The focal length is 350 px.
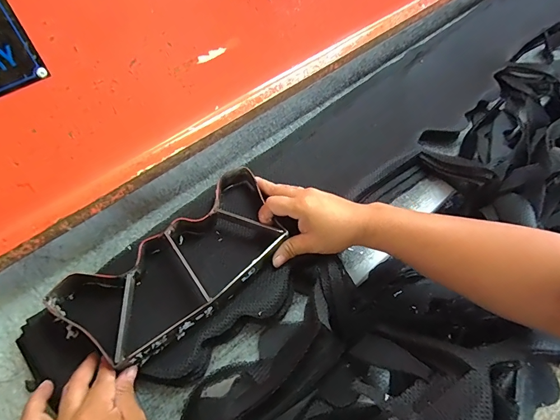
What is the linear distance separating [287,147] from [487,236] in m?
0.302

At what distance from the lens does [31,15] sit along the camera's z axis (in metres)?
0.281

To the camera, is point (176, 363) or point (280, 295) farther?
point (280, 295)

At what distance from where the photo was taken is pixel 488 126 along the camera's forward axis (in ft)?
1.902

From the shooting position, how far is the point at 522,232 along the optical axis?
0.334m

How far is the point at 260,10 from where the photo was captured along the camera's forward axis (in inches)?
17.10

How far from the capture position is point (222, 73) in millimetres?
457

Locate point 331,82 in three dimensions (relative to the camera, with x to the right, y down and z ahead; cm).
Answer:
(9.9, -24.5, 67.0)

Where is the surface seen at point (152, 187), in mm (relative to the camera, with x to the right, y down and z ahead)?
(-191, -33, 521)

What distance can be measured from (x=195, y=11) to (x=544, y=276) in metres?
0.431

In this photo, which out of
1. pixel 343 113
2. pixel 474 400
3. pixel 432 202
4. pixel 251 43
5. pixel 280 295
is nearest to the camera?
pixel 474 400

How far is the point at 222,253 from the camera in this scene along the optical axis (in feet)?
1.441

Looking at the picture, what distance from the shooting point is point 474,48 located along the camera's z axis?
27.62 inches

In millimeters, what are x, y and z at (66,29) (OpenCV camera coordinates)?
(-187, -158, 305)

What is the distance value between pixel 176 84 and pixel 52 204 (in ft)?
0.644

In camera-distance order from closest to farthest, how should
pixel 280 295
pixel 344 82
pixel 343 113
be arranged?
pixel 280 295, pixel 343 113, pixel 344 82

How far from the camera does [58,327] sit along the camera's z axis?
1.255 feet

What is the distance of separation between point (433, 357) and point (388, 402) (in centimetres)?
7.4

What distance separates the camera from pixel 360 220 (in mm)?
390

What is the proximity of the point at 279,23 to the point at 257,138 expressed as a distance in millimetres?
178

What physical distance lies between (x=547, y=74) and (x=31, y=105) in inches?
29.83

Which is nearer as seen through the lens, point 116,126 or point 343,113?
point 116,126

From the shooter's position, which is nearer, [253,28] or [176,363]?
[176,363]
